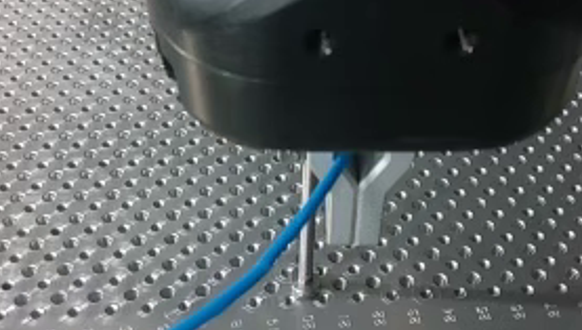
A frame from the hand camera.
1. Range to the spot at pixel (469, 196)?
Estimated at 0.42 meters.
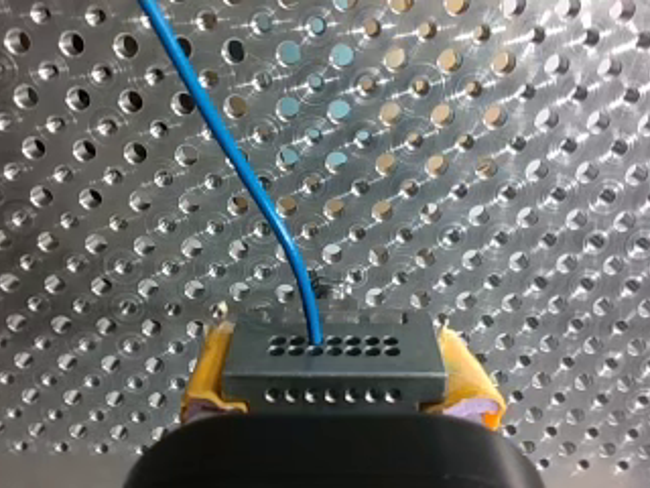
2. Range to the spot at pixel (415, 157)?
Estimated at 0.25 meters.
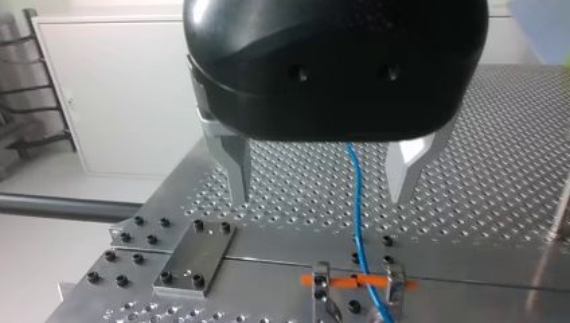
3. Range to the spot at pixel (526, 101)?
Estimated at 0.74 meters.
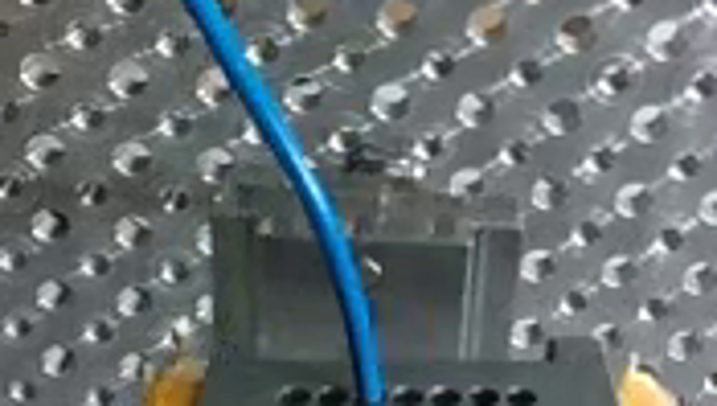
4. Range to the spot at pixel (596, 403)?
Estimated at 0.11 meters.
